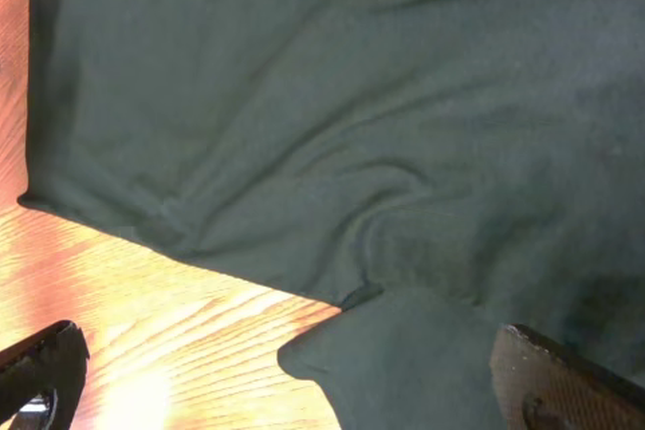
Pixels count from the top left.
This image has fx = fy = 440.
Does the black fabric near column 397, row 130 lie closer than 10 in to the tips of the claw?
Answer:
yep
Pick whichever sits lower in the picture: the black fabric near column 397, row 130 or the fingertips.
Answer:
the fingertips
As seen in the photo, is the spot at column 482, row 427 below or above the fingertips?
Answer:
below
